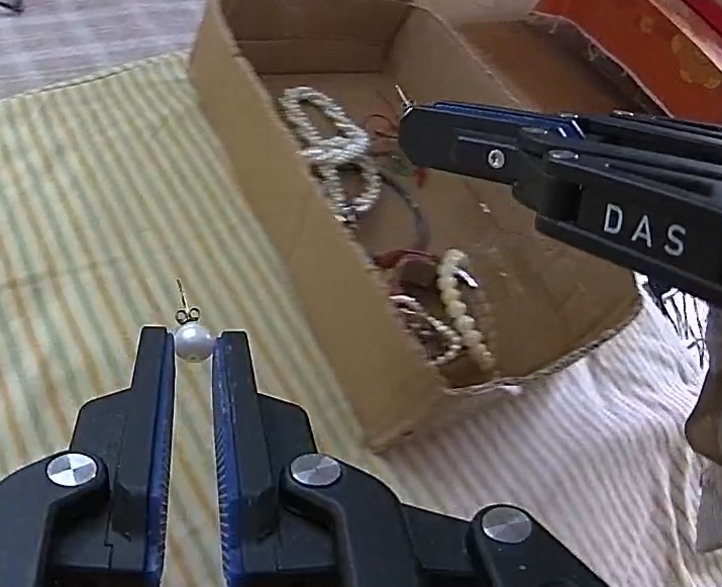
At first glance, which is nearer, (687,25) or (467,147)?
(467,147)

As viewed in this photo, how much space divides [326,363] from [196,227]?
0.294ft

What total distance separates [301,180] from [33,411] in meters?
0.143

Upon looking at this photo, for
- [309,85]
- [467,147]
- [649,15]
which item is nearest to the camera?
[467,147]

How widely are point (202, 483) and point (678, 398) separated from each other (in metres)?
0.321

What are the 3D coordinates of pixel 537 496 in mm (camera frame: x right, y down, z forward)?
(92, 101, 290)

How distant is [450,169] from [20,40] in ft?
0.942

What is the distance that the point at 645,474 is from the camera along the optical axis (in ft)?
1.095

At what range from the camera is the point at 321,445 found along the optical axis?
256 millimetres

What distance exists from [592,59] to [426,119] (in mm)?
1612

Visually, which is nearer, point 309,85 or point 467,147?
point 467,147

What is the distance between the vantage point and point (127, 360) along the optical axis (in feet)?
0.775

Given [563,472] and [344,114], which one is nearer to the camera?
[563,472]

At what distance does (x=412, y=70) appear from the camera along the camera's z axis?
0.417 metres

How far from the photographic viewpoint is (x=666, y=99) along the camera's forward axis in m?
1.435

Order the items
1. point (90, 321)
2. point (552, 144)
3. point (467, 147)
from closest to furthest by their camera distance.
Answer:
point (552, 144), point (467, 147), point (90, 321)

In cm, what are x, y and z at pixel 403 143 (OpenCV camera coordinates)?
(1.4, -4.6, 19.3)

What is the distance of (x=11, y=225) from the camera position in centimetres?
24.2

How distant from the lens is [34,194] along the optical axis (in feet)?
0.841

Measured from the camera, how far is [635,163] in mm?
132

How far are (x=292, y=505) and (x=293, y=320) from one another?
0.211 meters

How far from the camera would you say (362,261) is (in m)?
0.237

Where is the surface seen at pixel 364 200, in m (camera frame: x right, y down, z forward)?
(0.002, -0.050, 0.334)
